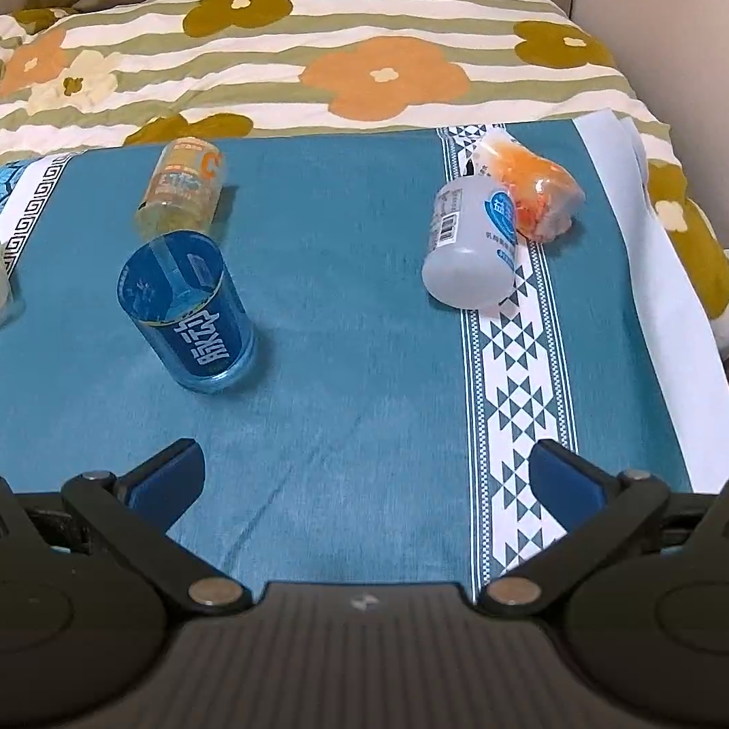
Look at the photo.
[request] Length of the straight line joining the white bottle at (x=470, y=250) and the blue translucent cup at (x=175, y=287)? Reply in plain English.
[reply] Roughly 18.6 cm.
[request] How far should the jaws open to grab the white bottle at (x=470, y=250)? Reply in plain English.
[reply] That'd be about 5.5 cm.
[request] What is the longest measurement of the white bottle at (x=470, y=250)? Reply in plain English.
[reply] 9.0 cm or so.
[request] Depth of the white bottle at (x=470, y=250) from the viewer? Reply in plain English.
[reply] The depth is 30.1 cm.
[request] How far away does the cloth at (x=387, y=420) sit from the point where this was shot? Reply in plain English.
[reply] Around 30.6 cm.
